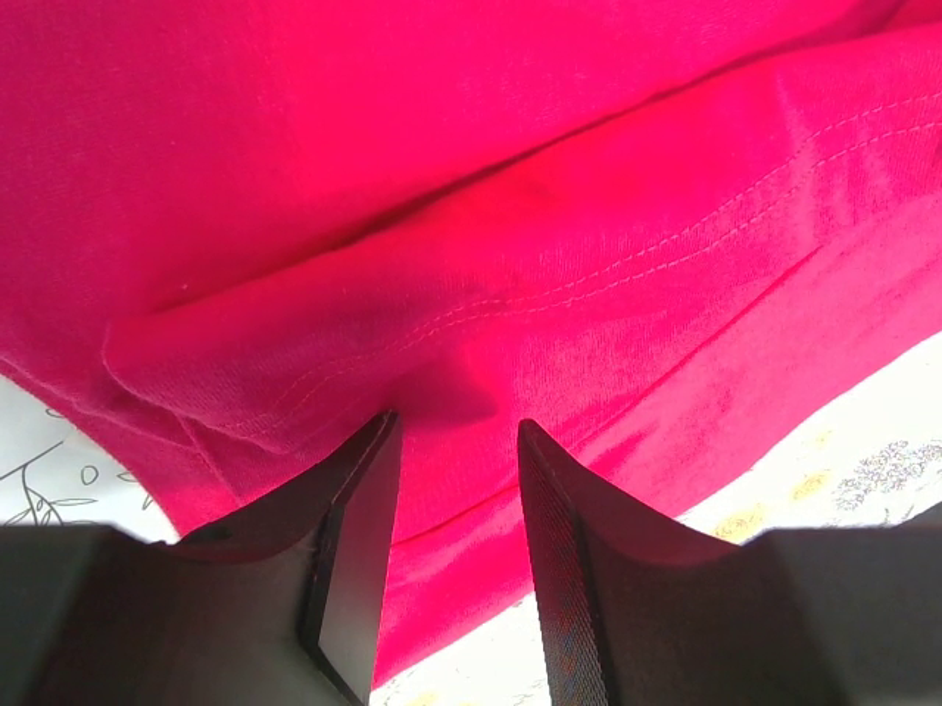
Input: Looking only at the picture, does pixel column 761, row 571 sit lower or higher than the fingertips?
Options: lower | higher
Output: lower
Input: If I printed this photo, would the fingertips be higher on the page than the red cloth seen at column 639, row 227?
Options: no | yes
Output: no
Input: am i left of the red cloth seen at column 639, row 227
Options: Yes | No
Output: Yes
